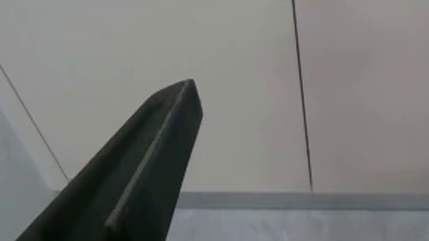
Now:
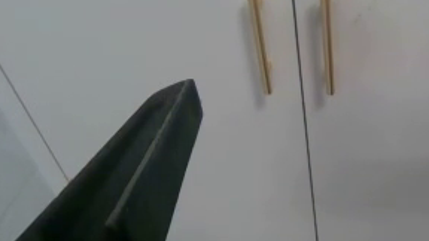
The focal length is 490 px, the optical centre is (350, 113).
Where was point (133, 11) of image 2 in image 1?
out of view
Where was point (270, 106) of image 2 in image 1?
out of view
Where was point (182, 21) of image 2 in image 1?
out of view
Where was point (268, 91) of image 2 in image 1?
out of view
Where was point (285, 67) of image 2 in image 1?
out of view
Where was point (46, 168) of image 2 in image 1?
out of view
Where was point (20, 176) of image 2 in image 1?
out of view
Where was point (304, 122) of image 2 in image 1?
out of view
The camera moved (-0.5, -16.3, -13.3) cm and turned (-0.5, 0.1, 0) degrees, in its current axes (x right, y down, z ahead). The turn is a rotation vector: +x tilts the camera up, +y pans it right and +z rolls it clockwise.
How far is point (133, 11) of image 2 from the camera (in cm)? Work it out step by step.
In image 1: out of view, so can't triangulate
Depth by eye ≈ 55.1 cm
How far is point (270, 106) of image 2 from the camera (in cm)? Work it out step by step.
In image 1: out of view, so can't triangulate
Depth by eye ≈ 64.4 cm
